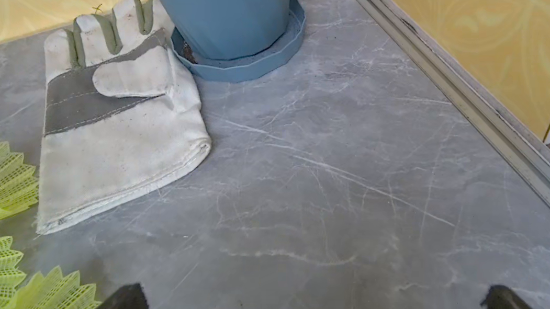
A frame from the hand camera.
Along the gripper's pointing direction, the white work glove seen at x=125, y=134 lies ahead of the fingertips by 0.190m.
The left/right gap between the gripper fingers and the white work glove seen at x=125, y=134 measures 0.154m to the left.
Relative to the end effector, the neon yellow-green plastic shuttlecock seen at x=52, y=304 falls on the left.
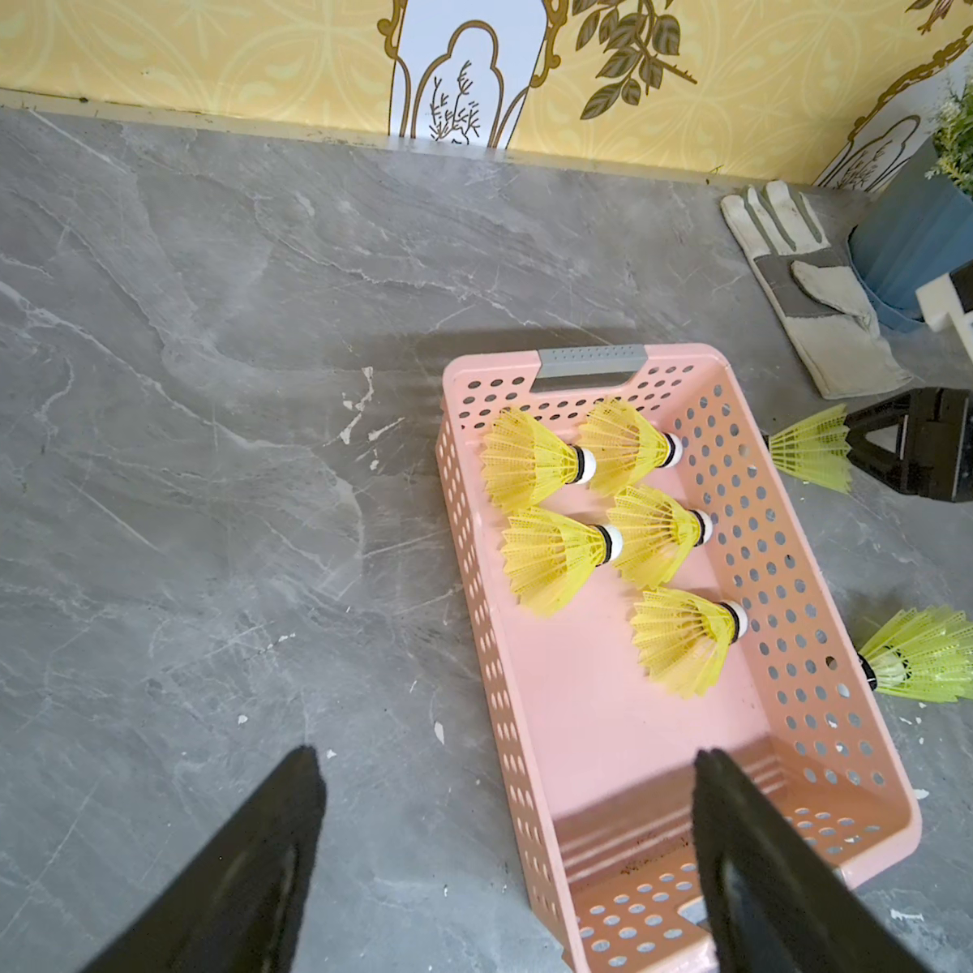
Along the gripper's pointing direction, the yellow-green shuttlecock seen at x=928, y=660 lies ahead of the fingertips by 0.220m.
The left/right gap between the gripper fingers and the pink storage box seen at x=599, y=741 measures 0.063m to the right.
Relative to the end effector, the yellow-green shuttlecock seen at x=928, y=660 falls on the right.
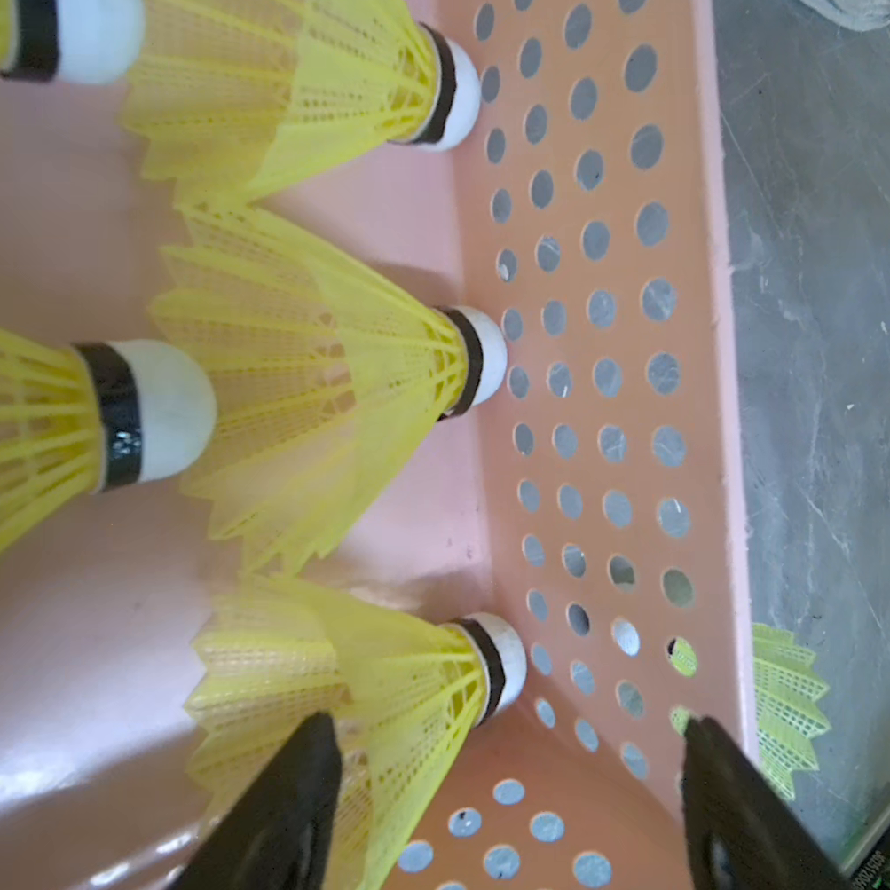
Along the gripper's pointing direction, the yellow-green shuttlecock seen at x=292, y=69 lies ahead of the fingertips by 0.060m.
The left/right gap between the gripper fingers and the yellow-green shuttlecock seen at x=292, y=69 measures 0.038m to the left.
